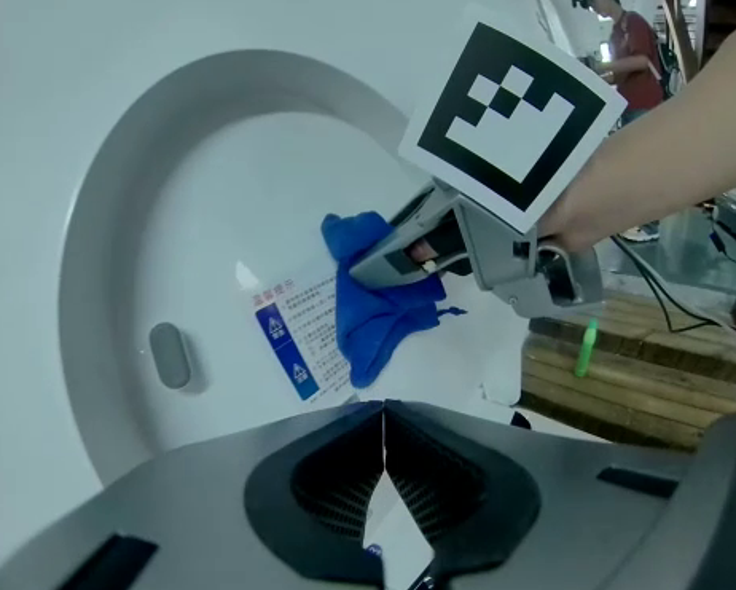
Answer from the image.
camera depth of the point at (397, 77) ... 298 millimeters
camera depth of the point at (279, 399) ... 175 millimeters
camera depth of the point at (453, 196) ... 93 millimeters
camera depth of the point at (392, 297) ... 194 millimeters
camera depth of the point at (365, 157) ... 237 millimeters
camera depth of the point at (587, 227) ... 101 millimeters
